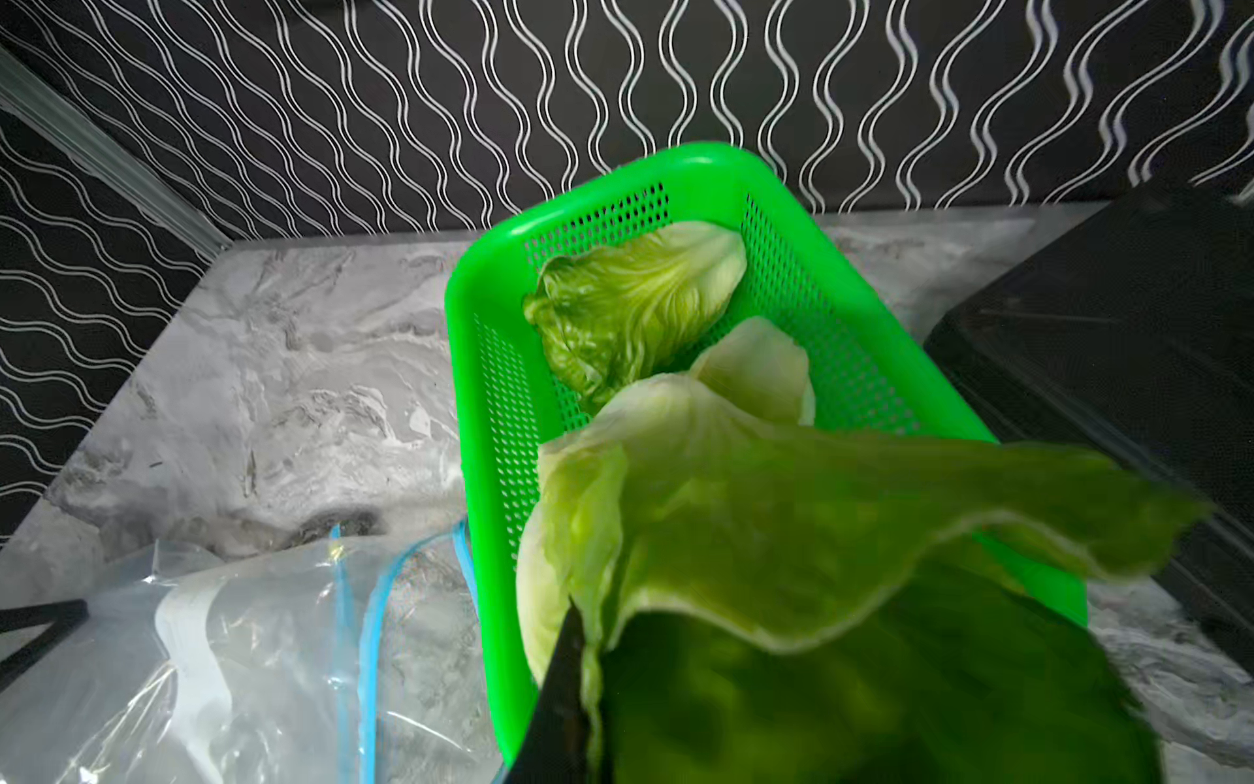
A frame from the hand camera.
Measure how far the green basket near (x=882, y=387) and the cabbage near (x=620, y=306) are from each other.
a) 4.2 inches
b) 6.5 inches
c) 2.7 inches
b)
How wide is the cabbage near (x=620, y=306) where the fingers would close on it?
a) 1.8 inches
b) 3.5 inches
b)
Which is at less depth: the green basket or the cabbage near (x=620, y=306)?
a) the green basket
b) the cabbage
a)
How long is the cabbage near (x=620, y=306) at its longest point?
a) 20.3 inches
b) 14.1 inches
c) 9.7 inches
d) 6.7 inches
d)
